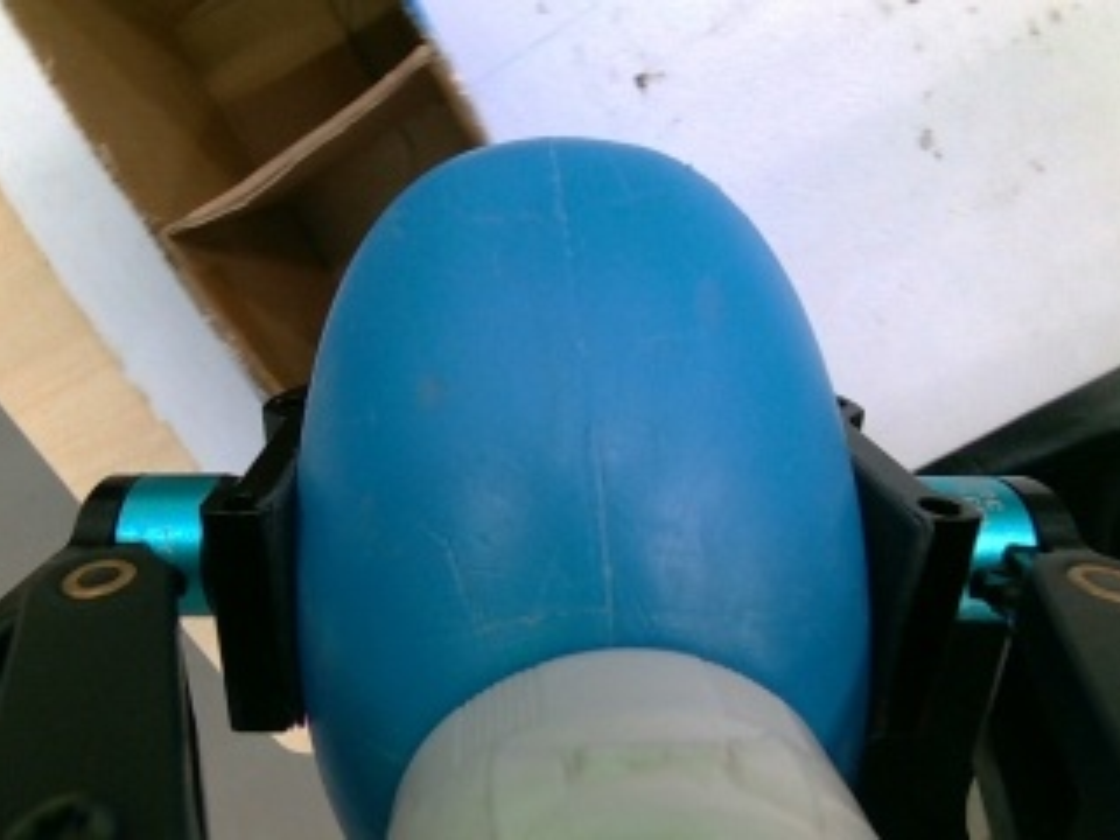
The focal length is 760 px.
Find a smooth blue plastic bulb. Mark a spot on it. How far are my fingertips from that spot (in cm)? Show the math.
Where the fingertips would meet: pixel (551, 470), depth ≈ 11.4 cm
Smooth blue plastic bulb: pixel (575, 474), depth ≈ 7.0 cm
Ahead = object depth − fingertip depth = 7.0 − 11.4 = -4.4 cm
Right of the fingertips ≈ -0.1 cm
Down from the fingertips ≈ -0.2 cm
Straight-line distance = √(ahead² + right² + down²) = √((-4.4)² + (-0.1)² + (-0.2)²) = 4.4 cm
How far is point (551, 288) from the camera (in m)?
0.08
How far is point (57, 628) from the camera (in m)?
0.06
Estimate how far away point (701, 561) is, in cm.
6.9
